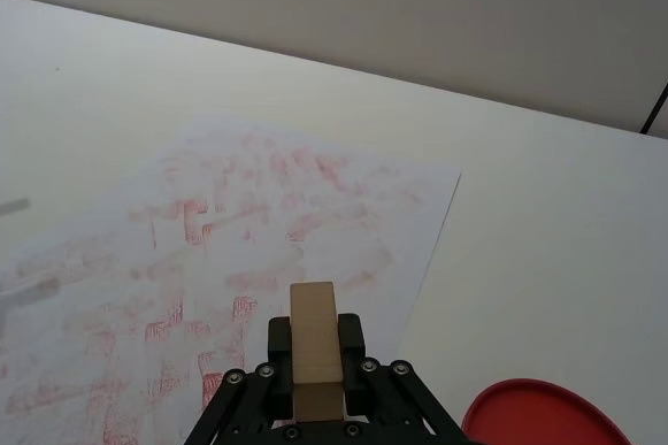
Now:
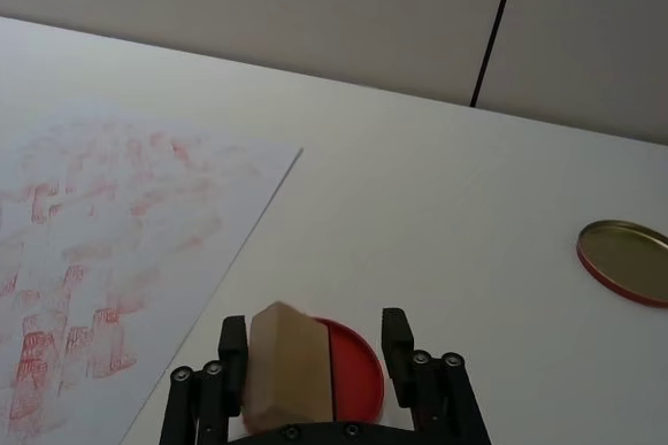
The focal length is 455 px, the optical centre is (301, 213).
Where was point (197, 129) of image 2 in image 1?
[341, 146]
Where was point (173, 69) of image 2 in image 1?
[302, 81]
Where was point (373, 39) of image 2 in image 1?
[529, 55]
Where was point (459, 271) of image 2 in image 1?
out of view
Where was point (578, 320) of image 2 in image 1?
out of view
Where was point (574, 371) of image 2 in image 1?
out of view
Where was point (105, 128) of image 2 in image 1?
[244, 141]
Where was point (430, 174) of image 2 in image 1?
[614, 210]
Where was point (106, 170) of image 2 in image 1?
[254, 188]
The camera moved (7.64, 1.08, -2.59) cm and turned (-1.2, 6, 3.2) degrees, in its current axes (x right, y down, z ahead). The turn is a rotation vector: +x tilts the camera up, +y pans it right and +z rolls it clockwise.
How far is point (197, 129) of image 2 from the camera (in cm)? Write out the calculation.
Same point in image 1: (341, 146)
Lens distortion: small
Without the rotation = (341, 146) rotated by (1.2, -6, -3.2) degrees = (289, 136)
Shift in x = 289 - 197 = 92 px
Pixels from centre = 289 - 301 = -12 px
Depth = (focal length * move right - pixels from centre * move ahead) / shift = (455 * 7.64 - (-12) * (-2.59)) / 92 = (3476.2 - 31.08) / 92 = 3445.12 / 92 = 37.4 cm
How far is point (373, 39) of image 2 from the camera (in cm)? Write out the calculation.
Same point in image 1: (529, 55)
Lens distortion: small
Without the rotation = (529, 55) rotated by (1.2, -6, -3.2) degrees = (465, 41)
Shift in x = 465 - 373 = 92 px
Pixels from centre = 465 - 301 = 164 px
Depth = (focal length * move right - pixels from centre * move ahead) / shift = (455 * 7.64 - 164 * (-2.59)) / 92 = (3476.2 - (-424.76)) / 92 = 3900.96 / 92 = 42.4 cm
